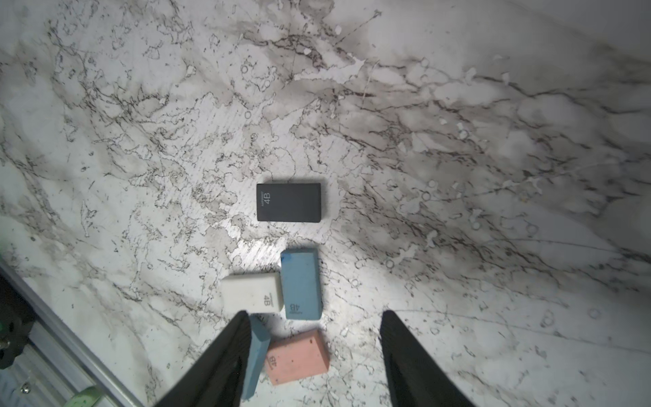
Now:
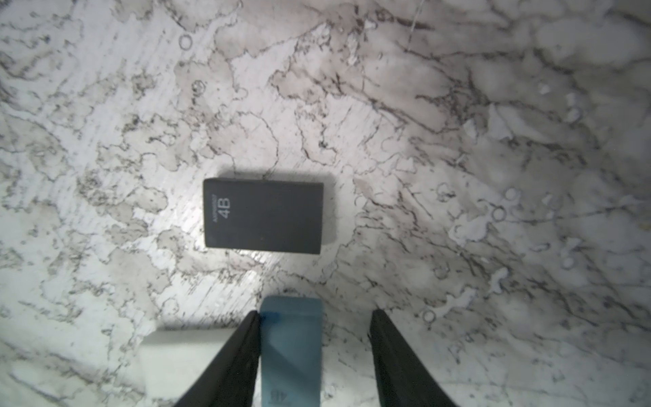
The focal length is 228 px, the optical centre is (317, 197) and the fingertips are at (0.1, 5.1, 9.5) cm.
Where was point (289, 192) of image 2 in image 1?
[302, 187]
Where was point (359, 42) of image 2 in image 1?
[336, 106]
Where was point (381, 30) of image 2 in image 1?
[347, 99]
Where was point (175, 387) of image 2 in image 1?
[240, 305]
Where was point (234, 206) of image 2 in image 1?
[272, 197]
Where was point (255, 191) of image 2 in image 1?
[283, 188]
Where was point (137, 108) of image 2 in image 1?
[223, 149]
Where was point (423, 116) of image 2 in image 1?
[374, 142]
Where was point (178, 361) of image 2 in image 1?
[243, 287]
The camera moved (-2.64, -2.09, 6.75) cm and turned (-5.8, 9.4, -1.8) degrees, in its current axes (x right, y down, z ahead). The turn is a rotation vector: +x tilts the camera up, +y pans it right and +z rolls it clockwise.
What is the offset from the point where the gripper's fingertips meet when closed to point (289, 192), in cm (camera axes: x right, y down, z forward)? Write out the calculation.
Same point in image 1: (302, 187)
Lens distortion: small
Corrected for the turn = (302, 187) rotated by (5.8, -9.4, 1.8) degrees = (264, 162)
Shift in y = 162 - 192 = -30 px
Pixels from centre = 162 - 197 = -35 px
Depth = (focal length · move down - pixels from centre · move ahead) / shift = (228 · (-2.09) - (-35) · 6.75) / (-30) = (-476.52 - (-236.25)) / (-30) = -240.27 / (-30) = 8.0 cm
Right of the camera = (x - centre x) · depth / focal length = (289 - 317) · 8.0 / 228 = -1.0 cm
Down from the camera = (y - centre y) · depth / focal length = (192 - 197) · 8.0 / 228 = -0.2 cm
Offset = (right, down, depth) - fingertips = (-1.0, -0.2, 8.0) - (0.1, 5.1, 9.5) = (-1.1, -5.3, -1.5) cm
Between the fingers? no
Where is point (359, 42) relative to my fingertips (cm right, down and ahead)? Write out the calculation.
Same point in image 1: (336, 106)
Lens distortion: small
Corrected for the turn = (336, 106) rotated by (5.8, -9.4, 1.8) degrees = (302, 78)
Shift in x = 302 - 359 = -57 px
Pixels from centre = 302 - 317 = -15 px
Depth = (focal length · move right - pixels from centre · move ahead) / shift = (228 · (-2.64) - (-15) · 6.75) / (-57) = (-601.92 - (-101.25)) / (-57) = -500.67 / (-57) = 8.8 cm
Right of the camera ≈ 1.6 cm
Down from the camera ≈ -5.6 cm
Offset = (right, down, depth) - fingertips = (1.6, -5.6, 8.8) - (0.1, 5.1, 9.5) = (1.5, -10.7, -0.7) cm
Between the fingers? no
